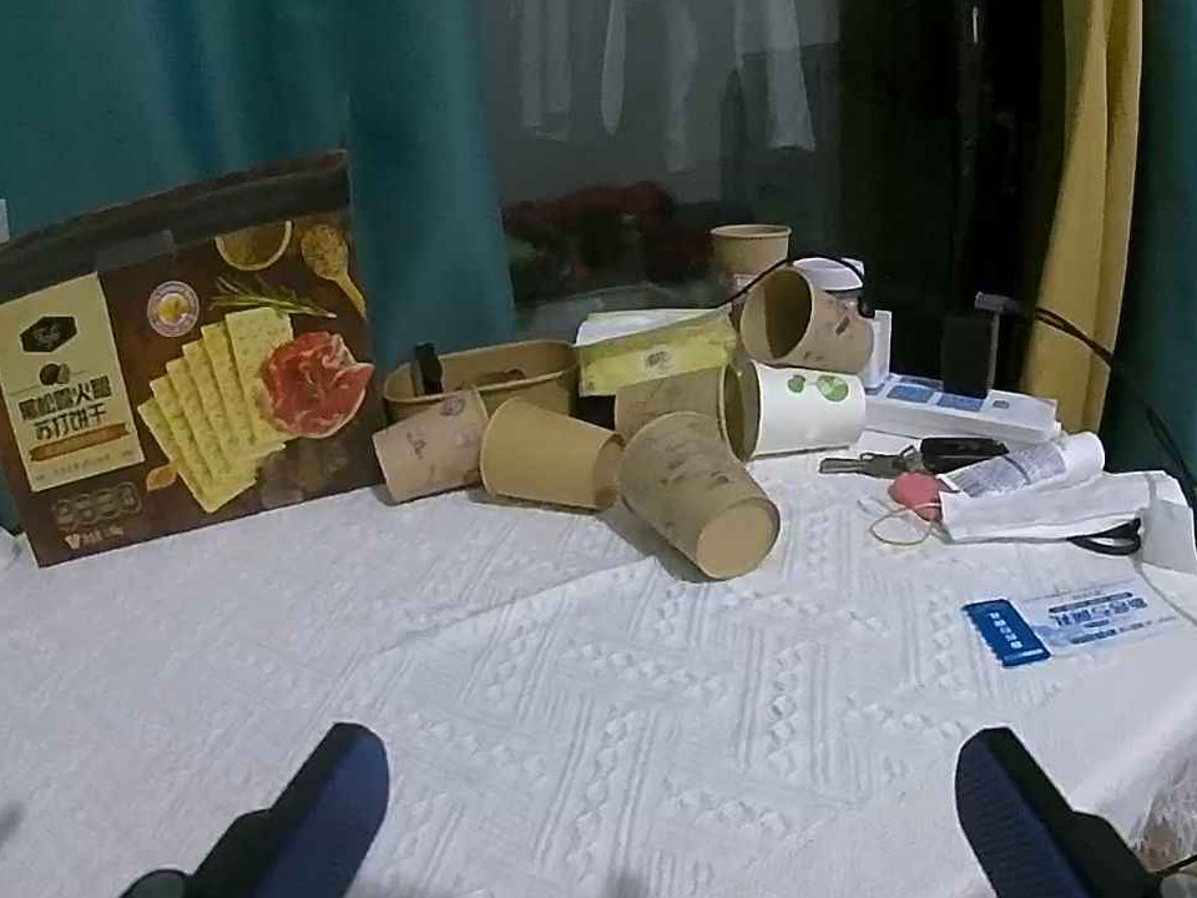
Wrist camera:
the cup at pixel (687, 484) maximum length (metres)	0.102
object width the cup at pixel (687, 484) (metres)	0.060
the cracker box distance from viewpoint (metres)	0.462
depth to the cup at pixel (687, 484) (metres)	0.415
